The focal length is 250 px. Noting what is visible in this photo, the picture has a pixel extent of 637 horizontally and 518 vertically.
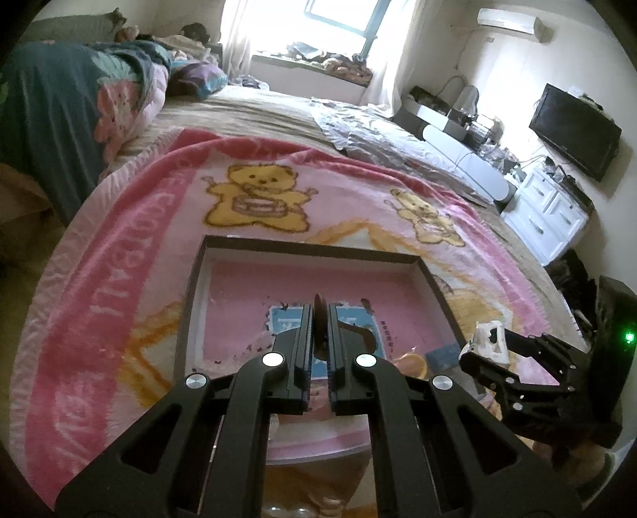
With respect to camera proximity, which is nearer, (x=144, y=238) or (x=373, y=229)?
(x=144, y=238)

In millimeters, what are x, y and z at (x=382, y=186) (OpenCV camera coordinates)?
(160, -167, 574)

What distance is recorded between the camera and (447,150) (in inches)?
70.29

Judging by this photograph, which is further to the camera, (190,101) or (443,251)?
(190,101)

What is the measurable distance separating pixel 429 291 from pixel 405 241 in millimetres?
134

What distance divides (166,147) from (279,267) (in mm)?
361

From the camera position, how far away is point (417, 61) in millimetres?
1939

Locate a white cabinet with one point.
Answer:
(549, 207)

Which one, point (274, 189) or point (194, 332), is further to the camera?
point (274, 189)

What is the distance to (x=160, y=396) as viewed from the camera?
15.3cm

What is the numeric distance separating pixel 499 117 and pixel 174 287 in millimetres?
2602

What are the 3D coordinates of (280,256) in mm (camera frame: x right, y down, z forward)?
(-45, 2, 293)

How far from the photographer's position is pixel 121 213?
274 millimetres

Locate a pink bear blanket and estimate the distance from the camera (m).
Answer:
(119, 255), 0.232 m

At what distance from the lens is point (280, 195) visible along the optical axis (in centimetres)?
41.6

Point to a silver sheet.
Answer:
(382,132)

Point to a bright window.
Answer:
(339, 20)

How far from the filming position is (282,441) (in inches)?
6.18

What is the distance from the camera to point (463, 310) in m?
0.342

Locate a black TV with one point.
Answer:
[573, 132]

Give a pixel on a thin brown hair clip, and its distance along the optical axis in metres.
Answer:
[319,318], 0.111 metres

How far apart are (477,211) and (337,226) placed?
65.6 cm

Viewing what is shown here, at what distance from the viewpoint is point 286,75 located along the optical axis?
204.7 cm
